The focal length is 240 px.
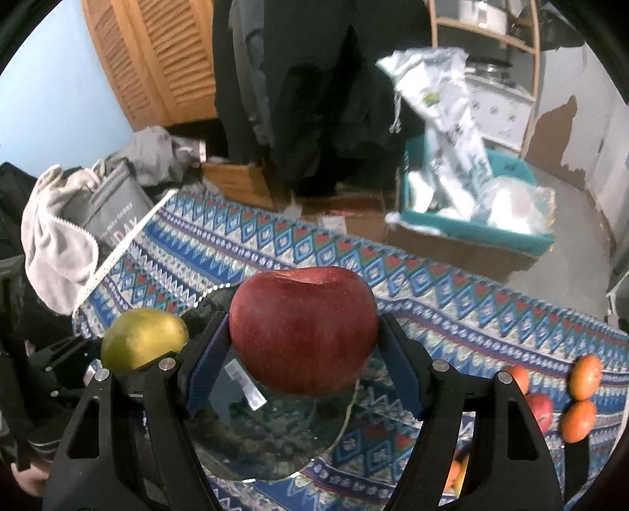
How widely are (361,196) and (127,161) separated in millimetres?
785

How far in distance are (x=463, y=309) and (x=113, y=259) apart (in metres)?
0.636

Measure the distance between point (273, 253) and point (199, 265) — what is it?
13.9 centimetres

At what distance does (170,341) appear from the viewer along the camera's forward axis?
15.2 cm

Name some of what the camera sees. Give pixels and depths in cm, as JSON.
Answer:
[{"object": "cardboard box", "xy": [244, 181], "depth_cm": 85.0}, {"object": "pear", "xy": [144, 338], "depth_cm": 13.7}, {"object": "red apple", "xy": [303, 326], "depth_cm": 8.7}]

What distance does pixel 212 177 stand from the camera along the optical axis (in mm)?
923

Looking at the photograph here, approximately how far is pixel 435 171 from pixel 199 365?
1.612ft

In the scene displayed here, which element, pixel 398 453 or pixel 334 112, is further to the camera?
pixel 334 112

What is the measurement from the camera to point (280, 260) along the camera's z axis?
0.362 meters

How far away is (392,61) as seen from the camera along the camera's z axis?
28.4cm

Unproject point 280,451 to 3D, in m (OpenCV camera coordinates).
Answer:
(-0.026, 0.221, 0.205)

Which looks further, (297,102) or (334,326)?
(297,102)

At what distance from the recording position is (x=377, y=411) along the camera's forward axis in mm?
200

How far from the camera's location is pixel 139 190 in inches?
21.64

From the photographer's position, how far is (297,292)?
0.309 feet

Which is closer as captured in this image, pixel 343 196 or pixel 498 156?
pixel 498 156

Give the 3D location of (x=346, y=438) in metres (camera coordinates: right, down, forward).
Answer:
(0.041, 0.181, 0.186)

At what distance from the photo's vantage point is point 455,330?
24.0 centimetres
